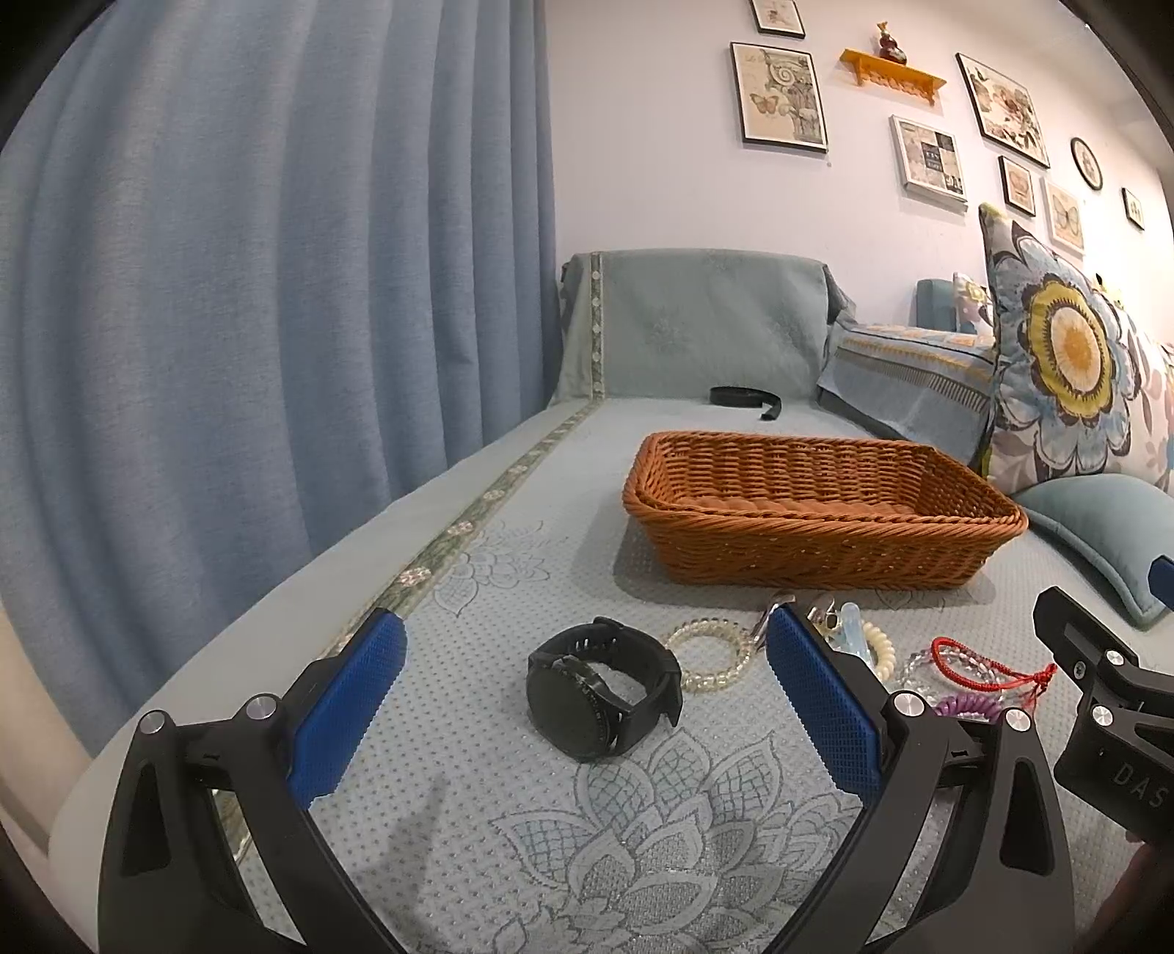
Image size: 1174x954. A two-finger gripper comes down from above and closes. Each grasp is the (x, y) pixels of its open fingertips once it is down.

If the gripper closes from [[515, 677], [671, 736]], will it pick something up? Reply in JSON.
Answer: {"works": true}

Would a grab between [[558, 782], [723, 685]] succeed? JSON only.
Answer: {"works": false, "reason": "slips"}

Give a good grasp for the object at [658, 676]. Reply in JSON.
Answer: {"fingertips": [[508, 690], [699, 681]]}

